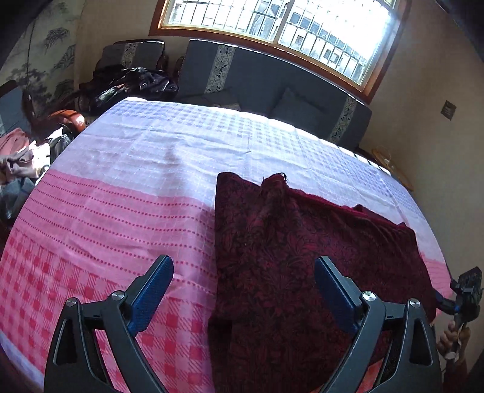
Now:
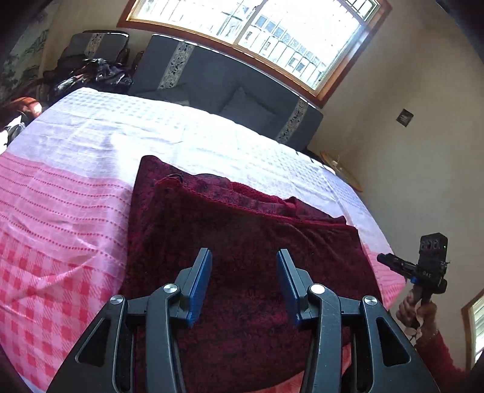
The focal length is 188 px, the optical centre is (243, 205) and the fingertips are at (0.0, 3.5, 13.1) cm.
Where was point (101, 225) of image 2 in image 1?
[183, 251]
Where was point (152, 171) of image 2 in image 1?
[234, 191]
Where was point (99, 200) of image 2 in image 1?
[176, 222]
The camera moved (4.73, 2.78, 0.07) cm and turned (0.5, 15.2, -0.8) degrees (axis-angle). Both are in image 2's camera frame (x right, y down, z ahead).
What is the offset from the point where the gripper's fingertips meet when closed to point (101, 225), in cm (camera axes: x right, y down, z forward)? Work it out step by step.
Same point in image 1: (183, 251)
Lens distortion: large, but it has little effect on this depth
With the camera's turn undone = (183, 251) rotated by (-0.5, -15.2, 0.8) degrees = (120, 258)
Shift in y = 258 − 225 = 33 px
Pixels from centre = 258 − 205 = 53 px
Depth = (focal length × move down − pixels from centre × move ahead) / shift = (188 × 2.78 − 53 × 0.07) / 33 = (522.64 − 3.71) / 33 = 518.93 / 33 = 15.7 cm
Right of the camera ≈ -15.1 cm
Down from the camera ≈ 2.2 cm
From the fingertips = (right, down, depth) − fingertips = (-15.1, 2.2, 15.7) − (0.0, 3.5, 13.1) = (-15.1, -1.3, 2.6) cm
Between the fingers? no
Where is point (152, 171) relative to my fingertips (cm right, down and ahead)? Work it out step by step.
Same point in image 1: (234, 191)
Lens distortion: too large to triangulate
Depth by eye ≈ 22.9 cm
Right of the camera ≈ -12.3 cm
Down from the camera ≈ -4.5 cm
From the fingertips = (right, down, depth) − fingertips = (-12.3, -4.5, 22.9) − (0.0, 3.5, 13.1) = (-12.3, -8.0, 9.8) cm
Between the fingers? no
